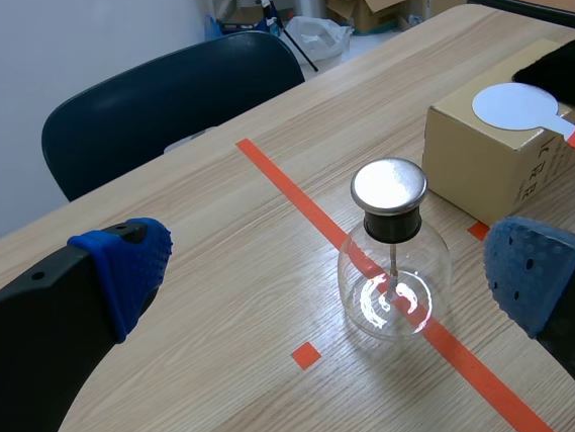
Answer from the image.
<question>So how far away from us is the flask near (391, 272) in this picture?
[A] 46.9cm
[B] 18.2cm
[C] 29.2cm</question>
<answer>C</answer>
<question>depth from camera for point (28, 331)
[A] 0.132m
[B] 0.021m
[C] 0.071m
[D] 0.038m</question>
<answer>C</answer>
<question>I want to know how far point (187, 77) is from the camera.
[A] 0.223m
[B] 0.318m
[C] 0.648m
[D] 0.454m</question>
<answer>C</answer>
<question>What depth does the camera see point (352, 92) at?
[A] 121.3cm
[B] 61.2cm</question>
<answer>B</answer>
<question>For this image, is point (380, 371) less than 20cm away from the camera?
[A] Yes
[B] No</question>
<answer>B</answer>
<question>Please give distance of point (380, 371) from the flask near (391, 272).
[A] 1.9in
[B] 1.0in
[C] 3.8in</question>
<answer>C</answer>
